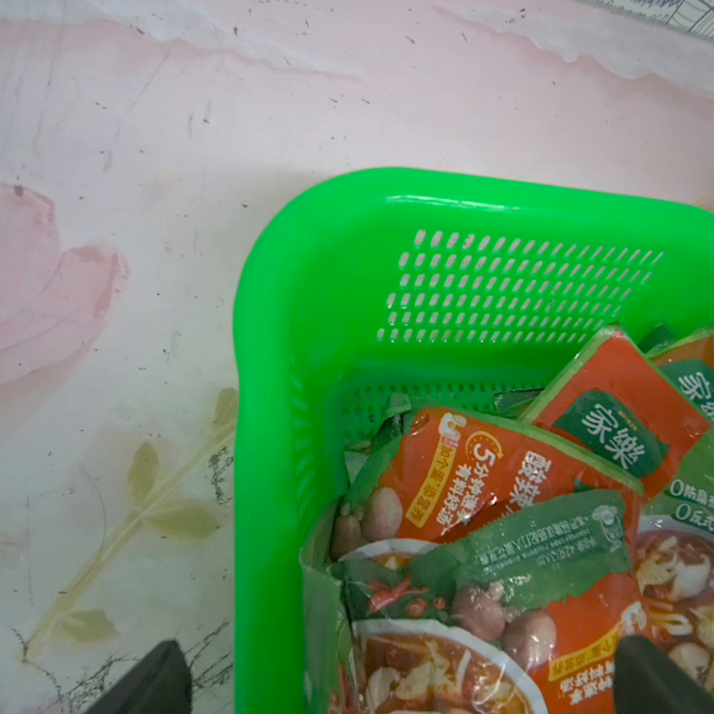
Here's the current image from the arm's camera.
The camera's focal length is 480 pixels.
How far are the tips of the gripper jaws from the green basket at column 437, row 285?
Options: 2.4 centimetres | 16.2 centimetres | 4.6 centimetres | 8.6 centimetres
Answer: 16.2 centimetres
